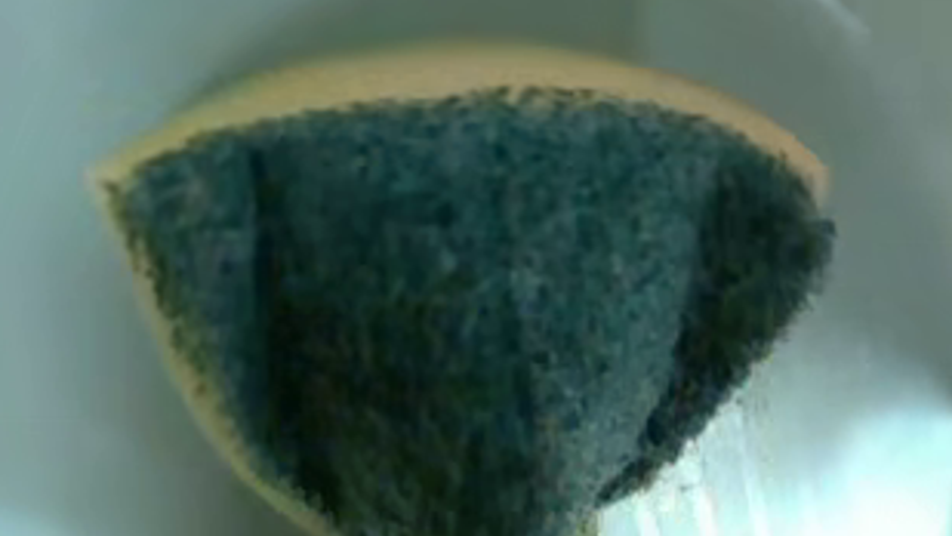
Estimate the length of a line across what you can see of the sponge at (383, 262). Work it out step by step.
Physical size ≈ 5.1 cm
Edge pixels: (178, 114), (665, 466)
Size in pixels = √((665 - 178)² + (466 - 114)²) = 601 px
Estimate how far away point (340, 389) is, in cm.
7.8
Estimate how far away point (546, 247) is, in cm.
7.6
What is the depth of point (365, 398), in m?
0.077
